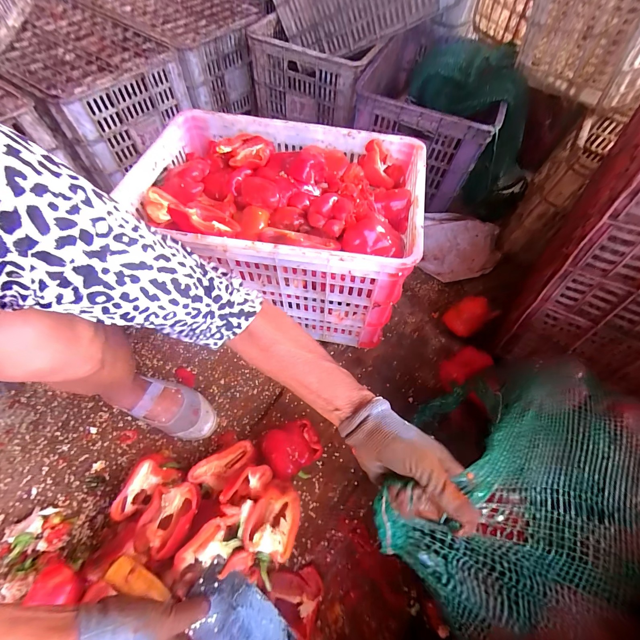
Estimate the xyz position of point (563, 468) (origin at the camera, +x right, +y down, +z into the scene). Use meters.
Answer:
(0.265, 0.162, 0.316)

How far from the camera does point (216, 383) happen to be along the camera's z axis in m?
0.633

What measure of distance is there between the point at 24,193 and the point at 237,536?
18.54 inches

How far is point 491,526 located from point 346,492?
326 mm

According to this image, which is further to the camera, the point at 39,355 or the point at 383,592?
the point at 383,592

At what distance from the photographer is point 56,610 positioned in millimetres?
314

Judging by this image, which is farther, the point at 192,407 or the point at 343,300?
the point at 192,407

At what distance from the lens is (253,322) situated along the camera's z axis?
1.031 ft

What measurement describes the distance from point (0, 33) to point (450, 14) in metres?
1.142

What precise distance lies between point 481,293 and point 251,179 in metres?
0.617

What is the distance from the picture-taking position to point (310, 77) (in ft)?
2.691

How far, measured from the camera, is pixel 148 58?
67.5cm

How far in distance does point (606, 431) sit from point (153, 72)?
108.1cm

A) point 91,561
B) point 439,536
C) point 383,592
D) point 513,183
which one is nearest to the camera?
point 439,536

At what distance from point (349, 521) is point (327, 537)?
46 millimetres

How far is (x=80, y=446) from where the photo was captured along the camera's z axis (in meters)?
0.556

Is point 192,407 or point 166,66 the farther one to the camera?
point 166,66

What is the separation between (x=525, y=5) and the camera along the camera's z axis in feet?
2.720

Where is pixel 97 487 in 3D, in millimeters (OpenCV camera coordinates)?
(-405, 305, 530)

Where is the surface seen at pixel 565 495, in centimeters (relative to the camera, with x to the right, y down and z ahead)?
(25.2, 18.1, 29.9)

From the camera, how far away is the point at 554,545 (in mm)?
272

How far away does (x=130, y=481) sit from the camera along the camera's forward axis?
0.480 metres

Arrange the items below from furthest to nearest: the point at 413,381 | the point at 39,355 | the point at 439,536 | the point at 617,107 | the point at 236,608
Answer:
1. the point at 617,107
2. the point at 413,381
3. the point at 236,608
4. the point at 439,536
5. the point at 39,355
